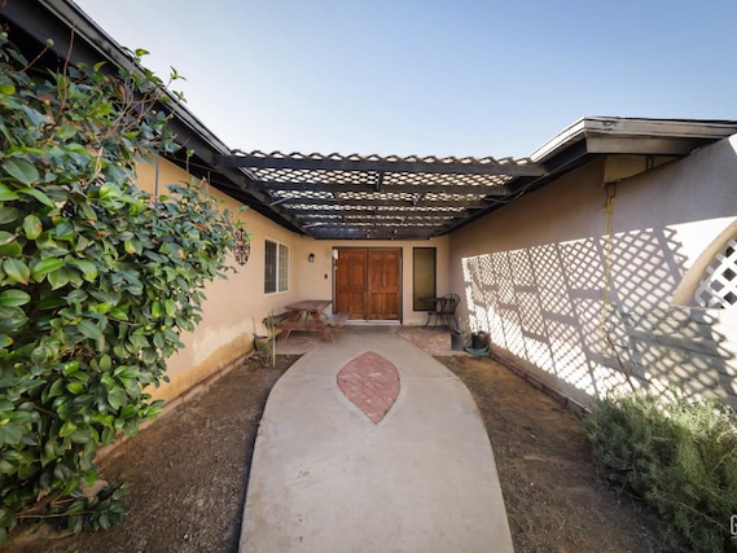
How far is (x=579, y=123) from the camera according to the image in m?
2.28

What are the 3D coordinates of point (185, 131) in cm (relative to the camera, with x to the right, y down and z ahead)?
(-167, -133, 243)

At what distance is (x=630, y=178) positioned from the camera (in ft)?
8.67

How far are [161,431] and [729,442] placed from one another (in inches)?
177

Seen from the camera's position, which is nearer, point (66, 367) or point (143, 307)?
point (66, 367)

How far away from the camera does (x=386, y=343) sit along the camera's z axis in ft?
18.4

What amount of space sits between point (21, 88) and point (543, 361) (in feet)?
17.3

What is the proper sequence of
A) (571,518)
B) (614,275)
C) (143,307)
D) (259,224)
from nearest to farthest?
(143,307) < (571,518) < (614,275) < (259,224)

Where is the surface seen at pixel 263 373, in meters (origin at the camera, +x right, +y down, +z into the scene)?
(-1.60, 1.48, 4.06)

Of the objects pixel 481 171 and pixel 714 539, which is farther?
pixel 481 171

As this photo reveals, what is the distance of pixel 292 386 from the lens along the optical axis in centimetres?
344

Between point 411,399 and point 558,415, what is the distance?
1.64 metres

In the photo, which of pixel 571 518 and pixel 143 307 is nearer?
pixel 143 307

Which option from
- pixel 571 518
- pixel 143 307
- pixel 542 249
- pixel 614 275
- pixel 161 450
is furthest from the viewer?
pixel 542 249

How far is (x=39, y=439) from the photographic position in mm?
1095

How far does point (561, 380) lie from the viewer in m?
3.39

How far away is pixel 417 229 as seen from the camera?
22.0ft

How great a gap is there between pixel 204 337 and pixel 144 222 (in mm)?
2755

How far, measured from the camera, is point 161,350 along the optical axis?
150cm

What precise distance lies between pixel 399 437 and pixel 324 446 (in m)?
0.70

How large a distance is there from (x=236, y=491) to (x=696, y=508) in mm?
3022

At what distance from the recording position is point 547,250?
3767mm

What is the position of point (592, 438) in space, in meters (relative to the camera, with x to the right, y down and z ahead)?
(1.88, 1.35, 2.24)
